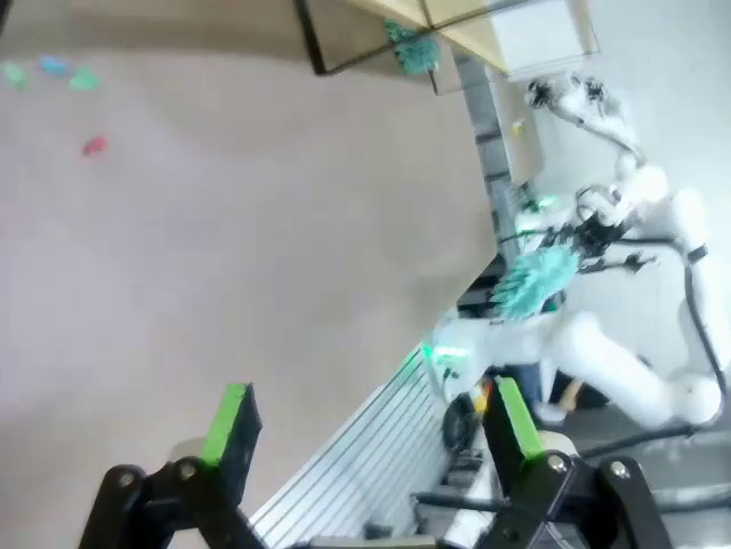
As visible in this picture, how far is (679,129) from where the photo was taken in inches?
93.77

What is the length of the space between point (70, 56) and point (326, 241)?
1.075 feet

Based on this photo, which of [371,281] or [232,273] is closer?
[232,273]

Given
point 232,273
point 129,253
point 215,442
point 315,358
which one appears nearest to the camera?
point 215,442

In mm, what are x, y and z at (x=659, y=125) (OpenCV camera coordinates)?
(2272, -1198, 2468)

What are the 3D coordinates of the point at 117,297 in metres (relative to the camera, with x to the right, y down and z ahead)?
(-0.177, 0.012, 0.260)

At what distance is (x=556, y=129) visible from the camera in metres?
2.937

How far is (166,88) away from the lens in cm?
30.3

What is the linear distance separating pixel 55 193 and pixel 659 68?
358.7 cm

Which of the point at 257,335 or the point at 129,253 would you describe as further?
the point at 257,335

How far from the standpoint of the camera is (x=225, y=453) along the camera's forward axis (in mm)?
100

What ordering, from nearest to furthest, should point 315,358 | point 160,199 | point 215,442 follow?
point 215,442
point 160,199
point 315,358

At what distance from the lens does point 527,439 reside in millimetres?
103

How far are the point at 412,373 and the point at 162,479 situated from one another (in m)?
0.840

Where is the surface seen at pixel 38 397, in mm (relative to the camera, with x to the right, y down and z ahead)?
(-210, 75, 199)

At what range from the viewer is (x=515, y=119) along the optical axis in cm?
195.6

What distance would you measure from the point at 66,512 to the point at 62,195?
21.9cm

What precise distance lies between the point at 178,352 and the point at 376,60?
542mm

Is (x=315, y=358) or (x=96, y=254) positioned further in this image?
(x=315, y=358)

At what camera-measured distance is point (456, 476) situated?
43.03 inches

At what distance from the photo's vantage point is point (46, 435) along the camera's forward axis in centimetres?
19.8

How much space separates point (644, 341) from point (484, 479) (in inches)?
115.79

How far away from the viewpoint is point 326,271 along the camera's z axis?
461 mm
